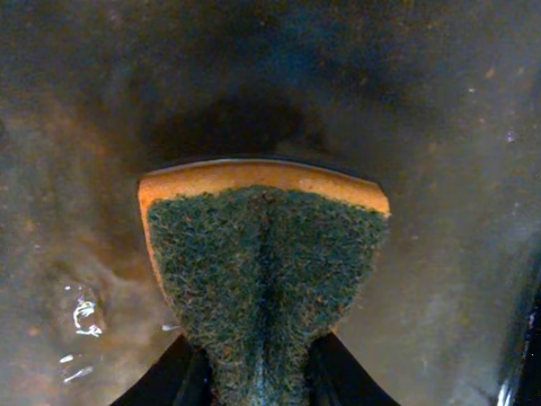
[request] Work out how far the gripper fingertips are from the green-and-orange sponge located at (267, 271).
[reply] 2.5 cm
